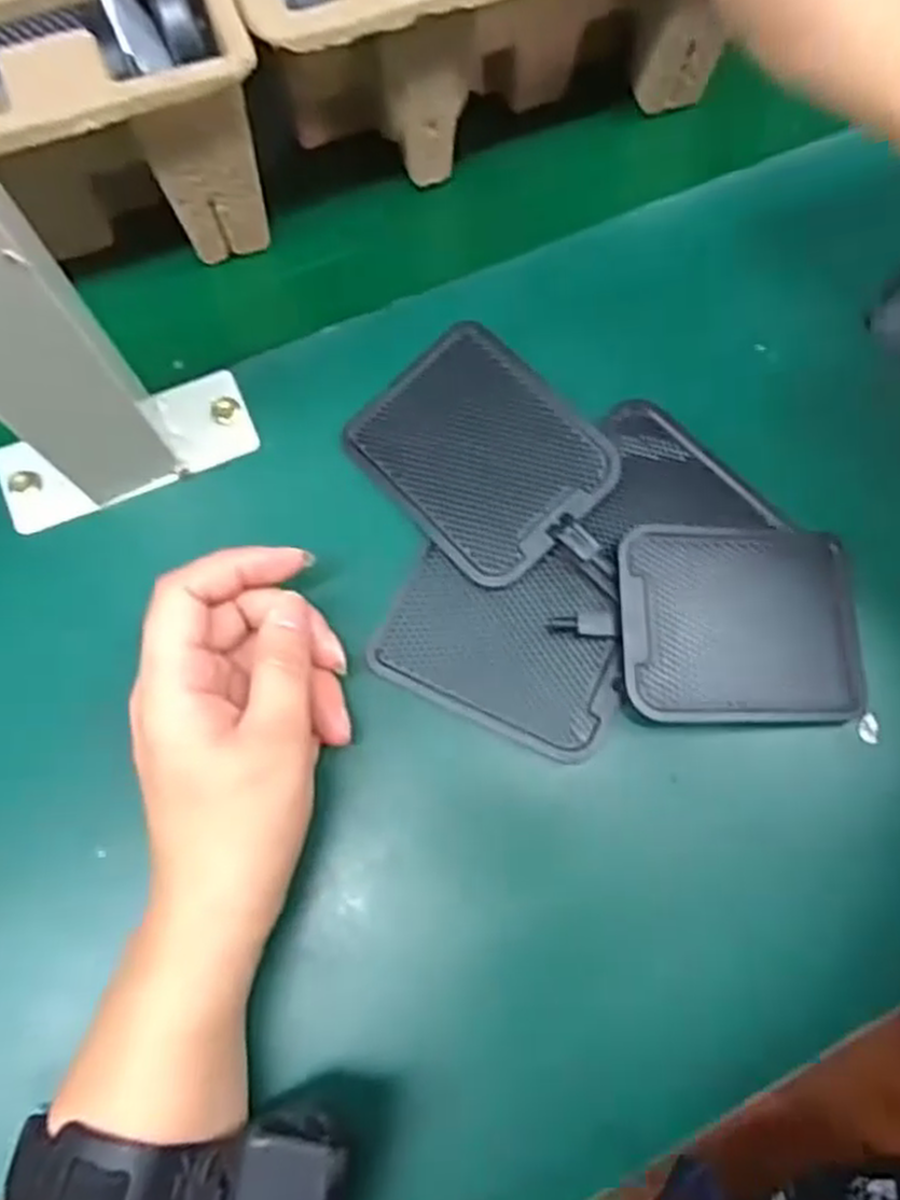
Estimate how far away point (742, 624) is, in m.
0.342
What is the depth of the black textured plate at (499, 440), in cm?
35.6
